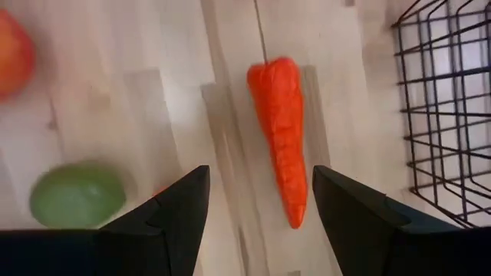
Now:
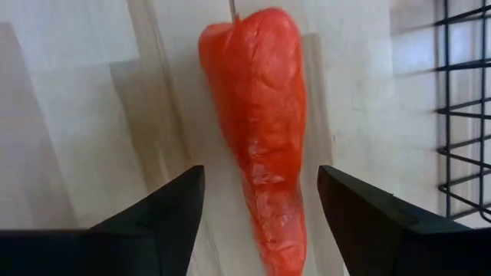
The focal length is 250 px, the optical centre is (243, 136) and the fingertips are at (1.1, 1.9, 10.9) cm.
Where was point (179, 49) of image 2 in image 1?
[236, 76]
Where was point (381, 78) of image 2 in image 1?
[358, 89]
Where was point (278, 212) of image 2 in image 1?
[291, 174]
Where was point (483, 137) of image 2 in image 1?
[440, 130]
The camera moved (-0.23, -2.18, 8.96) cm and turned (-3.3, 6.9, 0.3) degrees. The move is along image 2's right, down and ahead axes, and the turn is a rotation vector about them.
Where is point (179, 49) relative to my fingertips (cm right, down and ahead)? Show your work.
In image 1: (236, 76)
Lens distortion: small
Without the rotation = (236, 76) rotated by (3.3, -6.9, -0.3) degrees = (205, 60)
Shift in x = 205 - 179 = 26 px
Pixels from centre = 205 - 243 = -38 px
Depth = (focal length * move right - pixels from centre * move ahead) / shift = (250 * (-0.23) - (-38) * 8.96) / 26 = (-57.5 - (-340.48)) / 26 = 282.98 / 26 = 10.9 cm
Right of the camera = (x - centre x) * depth / focal length = (179 - 243) * 10.9 / 250 = -2.8 cm
Down from the camera = (y - centre y) * depth / focal length = (49 - 136) * 10.9 / 250 = -3.8 cm
Offset = (right, down, depth) - fingertips = (-2.8, -3.8, 10.9) - (1.1, 1.9, 10.9) = (-3.9, -5.7, 0.0) cm
Between the fingers? no
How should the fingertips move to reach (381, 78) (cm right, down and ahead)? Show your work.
In image 1: (358, 89)
Lens distortion: small
Without the rotation = (358, 89) rotated by (3.3, -6.9, -0.3) degrees = (324, 76)
Shift in x = 324 - 381 = -57 px
Pixels from centre = 324 - 243 = 81 px
Depth = (focal length * move right - pixels from centre * move ahead) / shift = (250 * (-0.23) - 81 * 8.96) / (-57) = (-57.5 - 725.76) / (-57) = -783.26 / (-57) = 13.7 cm
Right of the camera = (x - centre x) * depth / focal length = (381 - 243) * 13.7 / 250 = 7.6 cm
Down from the camera = (y - centre y) * depth / focal length = (78 - 136) * 13.7 / 250 = -3.2 cm
Offset = (right, down, depth) - fingertips = (7.6, -3.2, 13.7) - (1.1, 1.9, 10.9) = (6.5, -5.1, 2.8) cm
Between the fingers? no
